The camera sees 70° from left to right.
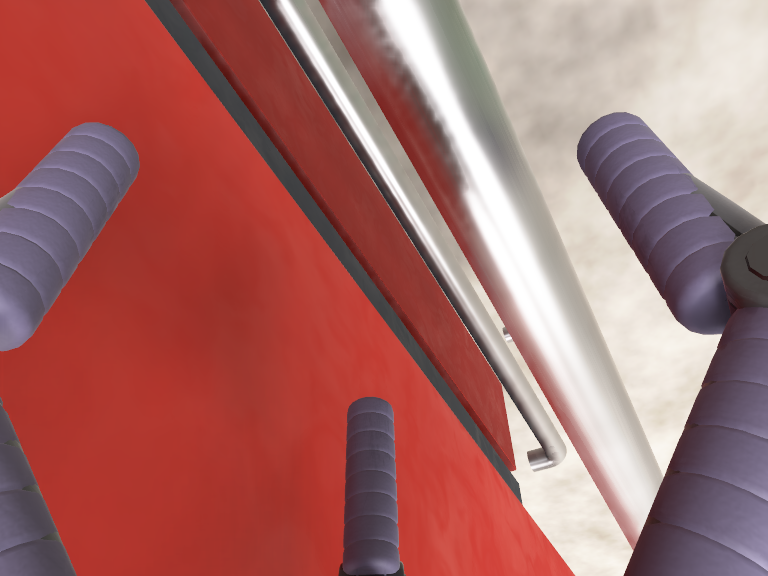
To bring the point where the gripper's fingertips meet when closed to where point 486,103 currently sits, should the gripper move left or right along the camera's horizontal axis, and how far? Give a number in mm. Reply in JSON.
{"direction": "right", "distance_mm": 24}

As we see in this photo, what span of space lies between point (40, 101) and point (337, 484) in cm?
15.3

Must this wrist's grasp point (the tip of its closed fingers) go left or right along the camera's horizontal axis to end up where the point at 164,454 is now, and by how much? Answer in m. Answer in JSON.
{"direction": "left", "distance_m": 0.050}

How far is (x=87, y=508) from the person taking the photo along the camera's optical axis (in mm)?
115

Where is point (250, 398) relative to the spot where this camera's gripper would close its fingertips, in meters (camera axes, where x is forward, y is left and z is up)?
(0.047, 0.038, -0.042)

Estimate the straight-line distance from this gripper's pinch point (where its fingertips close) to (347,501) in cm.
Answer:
6.4

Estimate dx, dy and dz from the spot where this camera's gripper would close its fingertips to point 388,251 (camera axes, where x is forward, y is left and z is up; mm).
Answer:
(500, -10, 35)

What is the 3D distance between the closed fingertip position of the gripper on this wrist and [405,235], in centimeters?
59.4

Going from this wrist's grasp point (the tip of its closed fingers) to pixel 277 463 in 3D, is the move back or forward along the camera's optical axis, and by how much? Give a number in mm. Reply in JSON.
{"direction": "forward", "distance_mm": 47}

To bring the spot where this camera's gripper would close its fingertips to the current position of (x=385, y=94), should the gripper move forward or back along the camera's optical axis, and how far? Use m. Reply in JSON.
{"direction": "back", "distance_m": 0.029}

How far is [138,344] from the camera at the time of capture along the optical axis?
14.3 centimetres

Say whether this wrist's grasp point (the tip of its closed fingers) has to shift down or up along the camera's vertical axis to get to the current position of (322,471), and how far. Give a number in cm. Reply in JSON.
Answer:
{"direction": "down", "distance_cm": 7.3}

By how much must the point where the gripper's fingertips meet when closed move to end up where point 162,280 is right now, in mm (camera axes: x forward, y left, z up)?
(31, 60, -5)

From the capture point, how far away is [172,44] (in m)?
0.214

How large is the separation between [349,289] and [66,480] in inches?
7.03

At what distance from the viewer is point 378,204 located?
663 millimetres

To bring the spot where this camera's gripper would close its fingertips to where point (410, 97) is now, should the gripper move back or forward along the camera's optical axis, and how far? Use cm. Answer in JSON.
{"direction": "back", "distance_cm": 3.1}

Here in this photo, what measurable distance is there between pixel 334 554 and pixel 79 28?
7.33 inches

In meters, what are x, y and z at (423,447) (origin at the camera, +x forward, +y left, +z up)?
(0.291, -0.021, -0.084)

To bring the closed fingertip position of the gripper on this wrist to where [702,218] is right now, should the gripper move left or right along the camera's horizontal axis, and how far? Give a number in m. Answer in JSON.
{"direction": "right", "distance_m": 0.050}
